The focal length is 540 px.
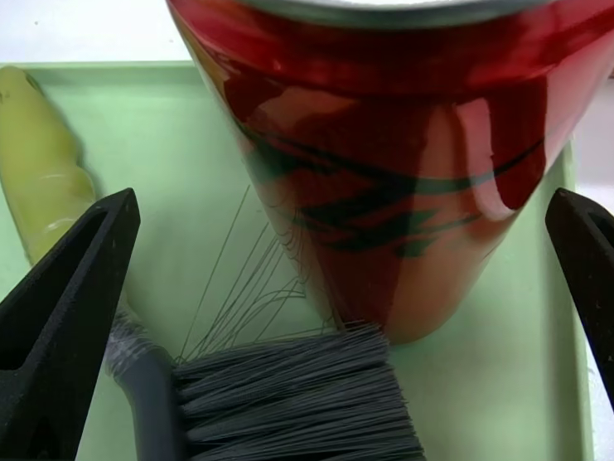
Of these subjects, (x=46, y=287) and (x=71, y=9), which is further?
(x=71, y=9)

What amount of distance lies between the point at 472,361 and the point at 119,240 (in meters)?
0.12

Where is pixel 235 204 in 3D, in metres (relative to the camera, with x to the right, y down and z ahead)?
(-0.028, -0.010, 0.213)

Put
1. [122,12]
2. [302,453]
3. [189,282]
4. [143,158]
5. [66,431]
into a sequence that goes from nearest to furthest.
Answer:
[66,431]
[302,453]
[189,282]
[143,158]
[122,12]

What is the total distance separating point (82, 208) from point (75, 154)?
1.26 inches

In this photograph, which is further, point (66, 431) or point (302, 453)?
point (302, 453)

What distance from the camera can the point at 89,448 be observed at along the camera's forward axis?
0.593 ft

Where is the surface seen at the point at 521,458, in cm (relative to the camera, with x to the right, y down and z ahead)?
(6.6, 7.0, 16.6)

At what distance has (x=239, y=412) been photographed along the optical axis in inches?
5.56

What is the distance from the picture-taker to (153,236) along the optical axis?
8.31 inches

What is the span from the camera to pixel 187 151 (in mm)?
228

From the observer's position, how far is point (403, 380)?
0.584 ft

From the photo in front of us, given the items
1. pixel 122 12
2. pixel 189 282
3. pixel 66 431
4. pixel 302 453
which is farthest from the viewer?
pixel 122 12

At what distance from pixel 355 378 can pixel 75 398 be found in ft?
0.23

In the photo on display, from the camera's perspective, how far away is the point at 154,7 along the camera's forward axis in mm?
272

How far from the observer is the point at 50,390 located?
0.266 feet

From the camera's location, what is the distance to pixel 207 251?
20.5 cm

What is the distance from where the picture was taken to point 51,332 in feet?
0.27

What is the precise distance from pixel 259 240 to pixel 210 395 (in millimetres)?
71

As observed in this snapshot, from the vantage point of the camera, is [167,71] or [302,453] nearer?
[302,453]

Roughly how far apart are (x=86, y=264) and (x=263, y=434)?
66 mm

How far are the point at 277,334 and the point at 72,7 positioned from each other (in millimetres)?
211

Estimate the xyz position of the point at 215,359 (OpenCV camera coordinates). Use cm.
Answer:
(-2.6, 3.7, 15.3)
